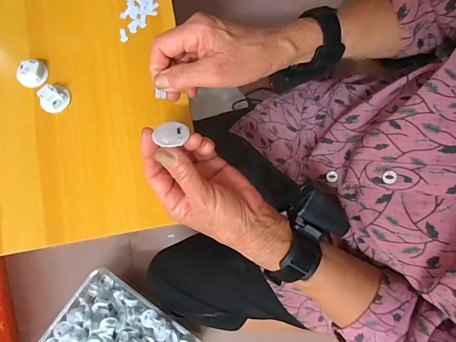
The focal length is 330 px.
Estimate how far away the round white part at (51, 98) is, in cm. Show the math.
Edge pixels: (36, 94), (70, 94)
Physical size ≈ 3.8 cm
Apparent size = 70 − 36 = 34 px
Distance = focal length × physical size ÷ apparent size = 330 × 3.8 ÷ 34 = 36.9 cm
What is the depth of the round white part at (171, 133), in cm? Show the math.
Edge pixels: (151, 135), (190, 135)
Physical size ≈ 3.5 cm
Apparent size = 190 − 151 = 39 px
Distance = focal length × physical size ÷ apparent size = 330 × 3.5 ÷ 39 = 29.6 cm
